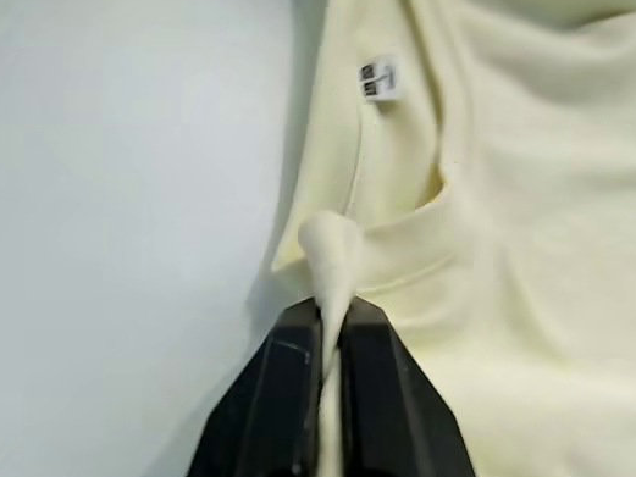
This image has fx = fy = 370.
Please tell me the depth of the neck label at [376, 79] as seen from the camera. 117 millimetres.
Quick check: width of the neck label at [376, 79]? 12 millimetres.
